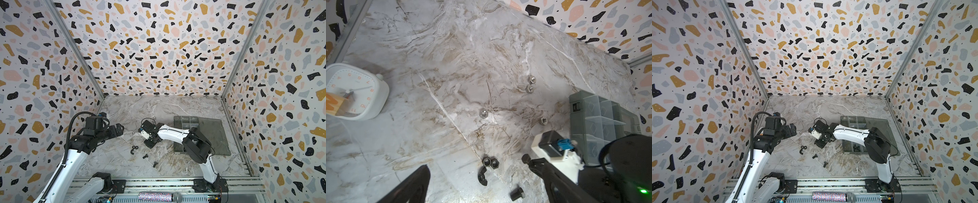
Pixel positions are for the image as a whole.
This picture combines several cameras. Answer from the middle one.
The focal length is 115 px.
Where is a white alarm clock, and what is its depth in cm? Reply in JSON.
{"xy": [361, 98], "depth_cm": 22.3}
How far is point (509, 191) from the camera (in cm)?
29.8
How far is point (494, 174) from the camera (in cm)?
29.6
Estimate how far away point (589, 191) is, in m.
0.183
